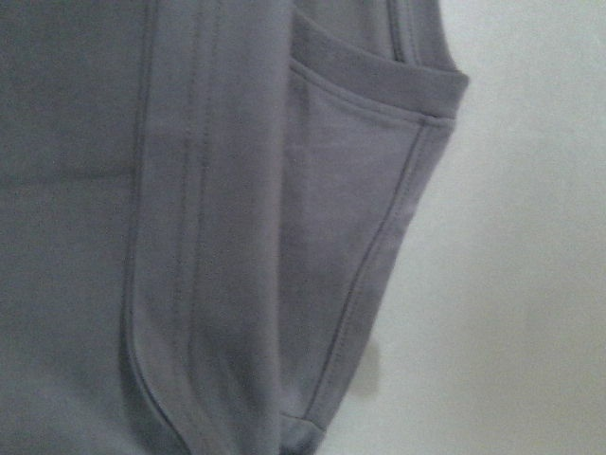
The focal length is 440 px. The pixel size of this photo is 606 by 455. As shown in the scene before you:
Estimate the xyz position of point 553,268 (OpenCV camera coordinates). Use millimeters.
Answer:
(115, 20, 201)

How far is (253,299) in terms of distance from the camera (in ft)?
0.52

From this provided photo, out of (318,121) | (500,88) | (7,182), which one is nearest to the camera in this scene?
(7,182)

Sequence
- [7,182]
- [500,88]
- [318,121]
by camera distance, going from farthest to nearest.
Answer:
1. [500,88]
2. [318,121]
3. [7,182]

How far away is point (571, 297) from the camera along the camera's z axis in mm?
205

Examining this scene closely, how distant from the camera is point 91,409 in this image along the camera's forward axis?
0.481 ft

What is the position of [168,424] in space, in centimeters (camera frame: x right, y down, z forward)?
(-4.7, 6.9, 15.3)

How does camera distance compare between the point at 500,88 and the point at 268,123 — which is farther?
the point at 500,88

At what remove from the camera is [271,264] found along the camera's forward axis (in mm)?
161

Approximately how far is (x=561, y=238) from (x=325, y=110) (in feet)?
0.42

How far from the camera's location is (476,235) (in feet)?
0.62

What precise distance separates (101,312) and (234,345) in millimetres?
46

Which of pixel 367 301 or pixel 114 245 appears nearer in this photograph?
pixel 114 245

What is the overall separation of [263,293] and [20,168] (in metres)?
0.09

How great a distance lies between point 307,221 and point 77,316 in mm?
85

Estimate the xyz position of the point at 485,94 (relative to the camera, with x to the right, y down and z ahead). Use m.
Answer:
(0.077, -0.056, 0.186)

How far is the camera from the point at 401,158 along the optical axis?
0.576 feet

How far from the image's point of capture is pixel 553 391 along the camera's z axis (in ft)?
0.67

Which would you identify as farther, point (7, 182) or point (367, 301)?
point (367, 301)

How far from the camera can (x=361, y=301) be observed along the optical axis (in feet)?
0.57

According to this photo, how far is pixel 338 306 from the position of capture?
0.17 m

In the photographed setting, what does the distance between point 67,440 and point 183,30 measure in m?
0.14

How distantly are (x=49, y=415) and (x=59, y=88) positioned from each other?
0.11m
